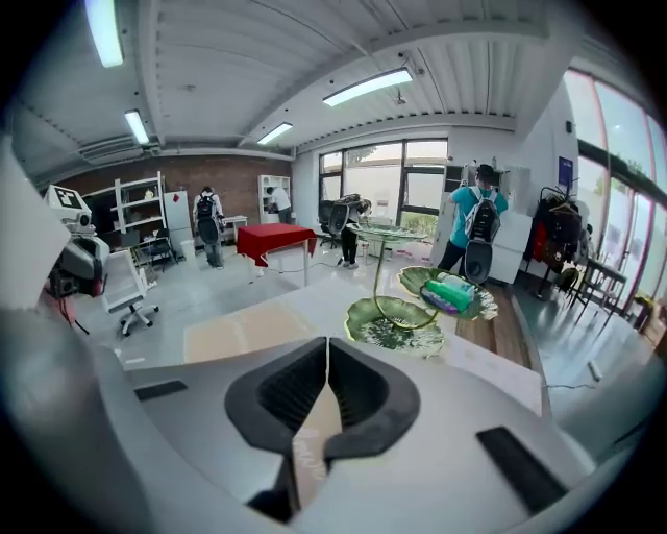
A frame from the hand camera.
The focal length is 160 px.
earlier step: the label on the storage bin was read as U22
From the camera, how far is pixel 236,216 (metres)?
4.01 m.
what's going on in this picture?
a gripper camera looks out over a bright workshop-like room with a tiered leaf-shaped tray stand in front, a red-covered table and several people working in the background.
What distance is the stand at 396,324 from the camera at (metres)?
0.36 m.
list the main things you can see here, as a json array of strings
["tiered stand with green leaf-shaped trays", "shiny green item on a tray", "table with a red cloth", "people wearing backpack-like gear", "white office chair", "white shelves", "rack with hanging clothes and bags", "large windows", "ceiling lights", "black gripper fingers"]
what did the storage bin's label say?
it said U22
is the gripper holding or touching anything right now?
no, it doesn't look like it's holding anything.
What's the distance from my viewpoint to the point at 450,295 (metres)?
0.23 m.
